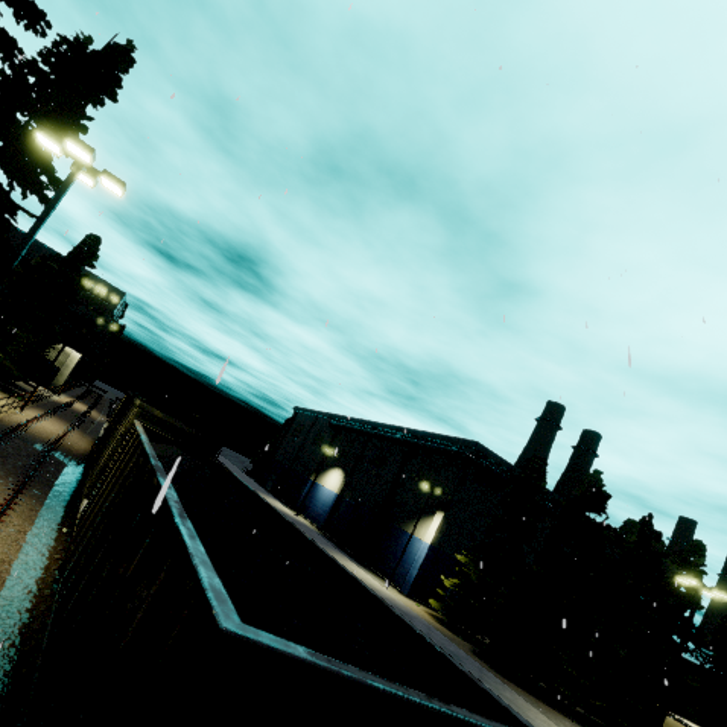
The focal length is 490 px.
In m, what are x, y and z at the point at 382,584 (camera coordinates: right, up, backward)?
(1.56, -20.52, -44.52)

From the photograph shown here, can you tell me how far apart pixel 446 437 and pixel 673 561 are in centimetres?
2153

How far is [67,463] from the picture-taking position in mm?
24388

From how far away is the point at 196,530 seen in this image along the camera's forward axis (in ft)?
17.5

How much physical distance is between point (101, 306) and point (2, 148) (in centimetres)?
4977

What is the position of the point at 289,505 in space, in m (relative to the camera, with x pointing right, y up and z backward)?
(-11.61, -22.02, -73.30)

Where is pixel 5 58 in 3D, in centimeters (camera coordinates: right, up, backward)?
(-866, 732, -1126)

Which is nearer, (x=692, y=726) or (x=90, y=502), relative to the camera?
(x=90, y=502)

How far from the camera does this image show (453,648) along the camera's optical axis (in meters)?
31.6

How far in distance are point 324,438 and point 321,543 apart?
29313 mm

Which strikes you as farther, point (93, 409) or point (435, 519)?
point (93, 409)

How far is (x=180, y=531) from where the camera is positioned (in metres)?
4.00

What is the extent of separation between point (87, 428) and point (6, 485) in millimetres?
27122

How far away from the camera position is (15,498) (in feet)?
49.8

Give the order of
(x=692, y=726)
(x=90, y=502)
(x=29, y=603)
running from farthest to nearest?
(x=692, y=726) → (x=90, y=502) → (x=29, y=603)

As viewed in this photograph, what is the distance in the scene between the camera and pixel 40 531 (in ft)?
45.8

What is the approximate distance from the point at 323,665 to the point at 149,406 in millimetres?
13928

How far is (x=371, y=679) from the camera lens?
118 inches

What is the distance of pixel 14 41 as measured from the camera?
10.7 meters

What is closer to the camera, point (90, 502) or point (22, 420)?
point (90, 502)

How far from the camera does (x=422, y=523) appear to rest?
48.8 meters

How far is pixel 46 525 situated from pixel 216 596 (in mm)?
15425

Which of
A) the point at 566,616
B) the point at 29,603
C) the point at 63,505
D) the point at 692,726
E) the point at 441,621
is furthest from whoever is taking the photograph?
the point at 441,621
